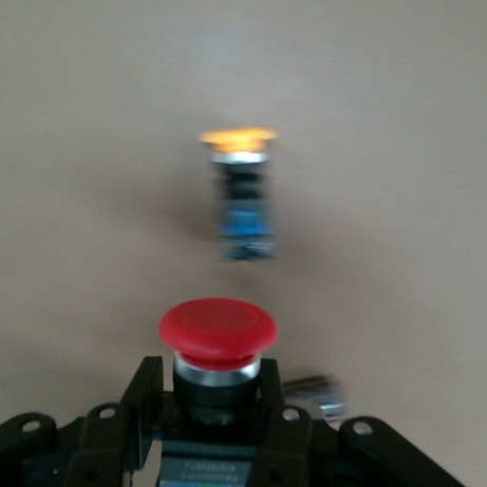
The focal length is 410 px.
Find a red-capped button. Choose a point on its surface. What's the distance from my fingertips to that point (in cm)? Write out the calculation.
Where the fingertips would meet: pixel (212, 383), depth ≈ 16.4 cm
Red-capped button: pixel (219, 334), depth ≈ 14.1 cm
Ahead = object depth - fingertip depth = 14.1 - 16.4 = -2.3 cm
Right of the fingertips ≈ 0.4 cm
Down from the fingertips ≈ -2.5 cm
Straight-line distance = sqrt(ahead^2 + right^2 + down^2) = sqrt((-2.3)^2 + 0.4^2 + (-2.5)^2) = 3.4 cm
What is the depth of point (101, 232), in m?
0.283
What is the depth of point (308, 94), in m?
0.260
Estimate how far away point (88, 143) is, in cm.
27.0
